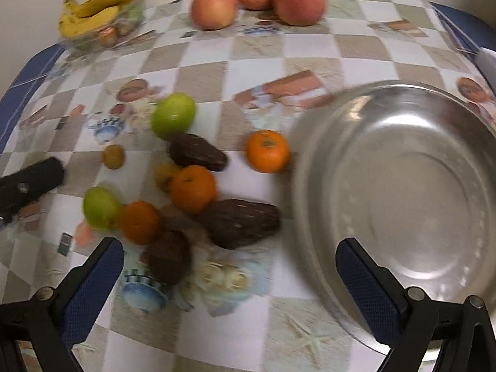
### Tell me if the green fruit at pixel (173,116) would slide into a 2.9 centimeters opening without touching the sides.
No.

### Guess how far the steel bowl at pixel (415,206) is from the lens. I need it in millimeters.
It's about 169 millimeters away.

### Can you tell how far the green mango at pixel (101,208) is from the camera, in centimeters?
That's 20.2 centimeters.

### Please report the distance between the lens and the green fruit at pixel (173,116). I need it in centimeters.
I'd estimate 23.2 centimeters.

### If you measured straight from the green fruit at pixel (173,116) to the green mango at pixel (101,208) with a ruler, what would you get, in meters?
It's about 0.107 meters.

